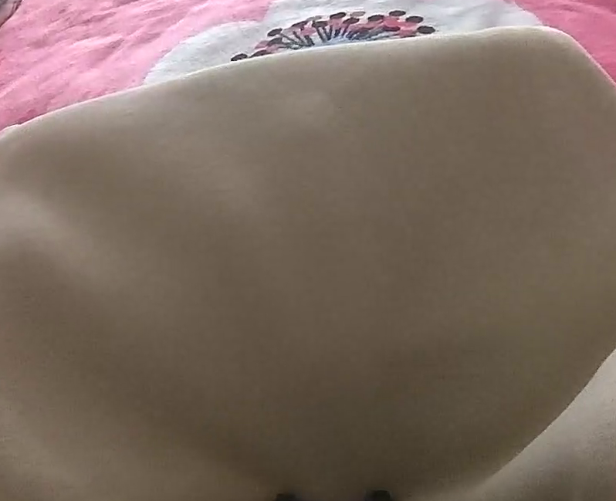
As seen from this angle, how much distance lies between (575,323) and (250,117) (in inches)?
3.17

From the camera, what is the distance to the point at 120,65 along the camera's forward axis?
0.360m

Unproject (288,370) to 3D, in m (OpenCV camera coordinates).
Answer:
(-0.004, 0.024, 0.111)

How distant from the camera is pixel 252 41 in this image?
0.332 m

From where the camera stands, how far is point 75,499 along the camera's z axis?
0.351ft

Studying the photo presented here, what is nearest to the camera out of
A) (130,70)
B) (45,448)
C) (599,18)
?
(45,448)

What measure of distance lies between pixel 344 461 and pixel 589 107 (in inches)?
3.73

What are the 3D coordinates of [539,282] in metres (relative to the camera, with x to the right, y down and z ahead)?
(0.046, 0.005, 0.107)

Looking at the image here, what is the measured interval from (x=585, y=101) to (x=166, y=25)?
13.45 inches

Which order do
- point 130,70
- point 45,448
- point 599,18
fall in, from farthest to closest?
point 130,70
point 599,18
point 45,448

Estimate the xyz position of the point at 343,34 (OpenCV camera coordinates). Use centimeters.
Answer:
(1.9, -12.6, 31.3)

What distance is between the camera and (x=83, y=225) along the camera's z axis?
122 mm

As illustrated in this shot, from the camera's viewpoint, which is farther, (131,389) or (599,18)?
(599,18)

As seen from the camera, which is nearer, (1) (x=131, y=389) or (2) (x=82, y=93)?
(1) (x=131, y=389)

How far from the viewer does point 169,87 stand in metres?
0.129

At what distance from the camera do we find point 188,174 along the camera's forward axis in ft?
0.398

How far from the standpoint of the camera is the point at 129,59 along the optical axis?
363 mm

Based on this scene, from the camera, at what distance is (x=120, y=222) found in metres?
0.121

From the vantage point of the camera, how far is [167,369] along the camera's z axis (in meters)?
0.113

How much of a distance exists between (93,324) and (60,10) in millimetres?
491

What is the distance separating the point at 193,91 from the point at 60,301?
0.056 meters

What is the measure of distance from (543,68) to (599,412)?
0.078 m
